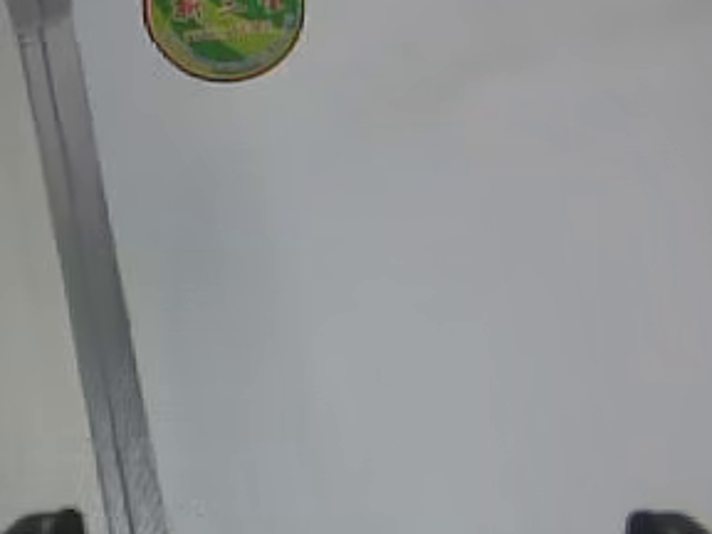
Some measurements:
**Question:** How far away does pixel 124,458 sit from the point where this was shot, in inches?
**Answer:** Close to 15.1 inches.

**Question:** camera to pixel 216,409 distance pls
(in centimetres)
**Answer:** Somewhere near 39.0 centimetres.

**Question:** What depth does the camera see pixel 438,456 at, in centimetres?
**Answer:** That's 40.0 centimetres.

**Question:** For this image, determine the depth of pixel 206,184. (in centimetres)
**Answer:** Its depth is about 40.1 centimetres.

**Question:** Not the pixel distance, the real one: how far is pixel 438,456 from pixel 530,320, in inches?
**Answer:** I'd say 2.2 inches.

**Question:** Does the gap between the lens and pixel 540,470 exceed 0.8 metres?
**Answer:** Nope.

